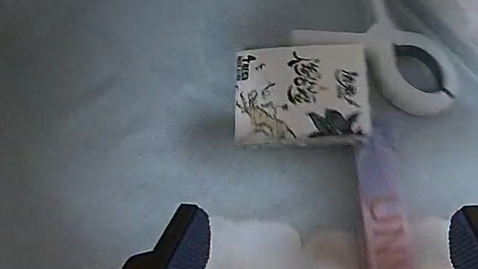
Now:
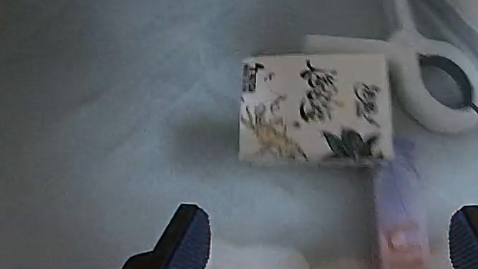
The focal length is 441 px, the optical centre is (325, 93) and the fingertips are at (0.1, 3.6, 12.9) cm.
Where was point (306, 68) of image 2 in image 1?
[293, 58]
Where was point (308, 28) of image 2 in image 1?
[294, 24]
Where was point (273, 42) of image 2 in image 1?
[263, 37]
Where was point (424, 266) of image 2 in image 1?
[404, 234]
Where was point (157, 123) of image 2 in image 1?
[157, 114]
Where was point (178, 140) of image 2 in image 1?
[177, 128]
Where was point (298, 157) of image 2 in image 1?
[287, 135]
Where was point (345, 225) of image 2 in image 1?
[332, 198]
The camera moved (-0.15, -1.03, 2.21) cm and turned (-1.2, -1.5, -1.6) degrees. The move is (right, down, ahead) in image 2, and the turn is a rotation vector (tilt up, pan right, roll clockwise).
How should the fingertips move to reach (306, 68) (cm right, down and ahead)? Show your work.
In image 1: (293, 58)
Lens distortion: small
Corrected for the turn = (293, 58) rotated by (1.2, 1.5, 1.6) degrees = (306, 48)
Shift in y = 48 - 68 = -20 px
Pixels from centre = 48 - 93 = -45 px
Depth = (focal length × move down - pixels from centre × move ahead) / shift = (441 × (-1.03) - (-45) × 2.21) / (-20) = (-454.23 - (-99.45)) / (-20) = -354.78 / (-20) = 17.7 cm
Right of the camera = (x - centre x) × depth / focal length = (306 - 325) × 17.7 / 441 = -0.8 cm
Down from the camera = (y - centre y) × depth / focal length = (68 - 93) × 17.7 / 441 = -1.0 cm
From the fingertips = (right, down, depth) - fingertips = (-0.8, -1.0, 17.7) - (0.1, 3.6, 12.9) = (-0.9, -4.6, 4.8) cm
Would closing now pinch that exact spot? no
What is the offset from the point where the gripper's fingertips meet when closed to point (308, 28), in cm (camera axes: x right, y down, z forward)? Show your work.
In image 1: (294, 24)
Lens distortion: small
Corrected for the turn = (294, 24) rotated by (1.2, 1.5, 1.6) degrees = (308, 14)
Shift in y = 14 - 28 = -14 px
Pixels from centre = 14 - 93 = -79 px
Depth = (focal length × move down - pixels from centre × move ahead) / shift = (441 × (-1.03) - (-79) × 2.21) / (-14) = (-454.23 - (-174.59)) / (-14) = -279.64 / (-14) = 20.0 cm
Right of the camera = (x - centre x) × depth / focal length = (308 - 325) × 20.0 / 441 = -0.8 cm
Down from the camera = (y - centre y) × depth / focal length = (28 - 93) × 20.0 / 441 = -2.9 cm
From the fingertips = (right, down, depth) - fingertips = (-0.8, -2.9, 20.0) - (0.1, 3.6, 12.9) = (-0.9, -6.5, 7.1) cm
Would closing now pinch that exact spot? no
